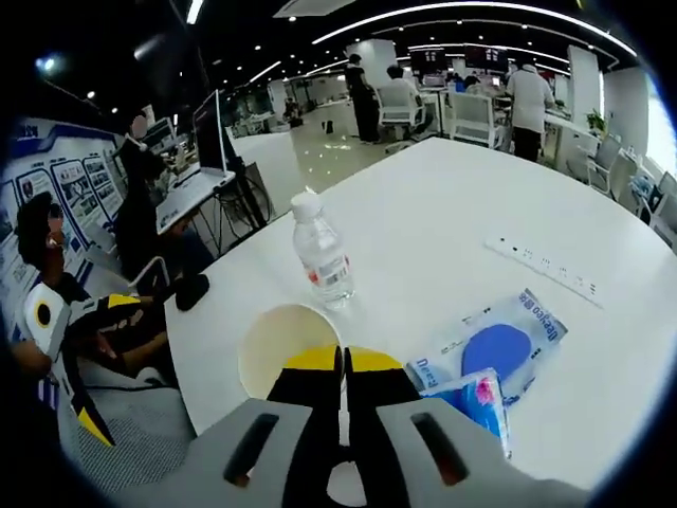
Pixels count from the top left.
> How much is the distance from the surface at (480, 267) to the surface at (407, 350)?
Roughly 19.1cm.
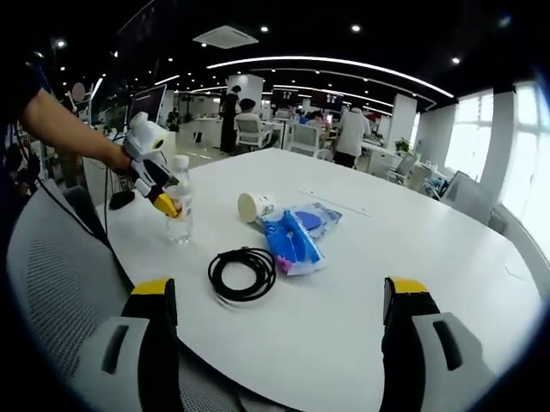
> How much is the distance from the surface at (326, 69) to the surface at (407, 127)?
Roughly 294.3cm.
